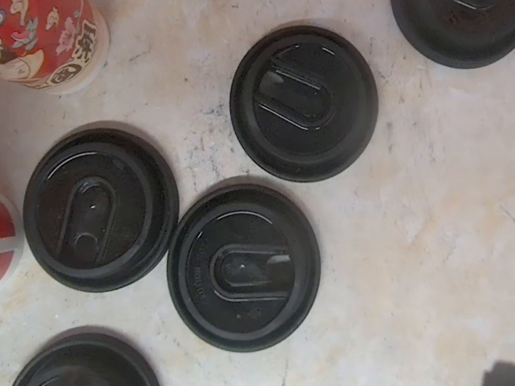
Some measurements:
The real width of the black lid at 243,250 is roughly nine centimetres.
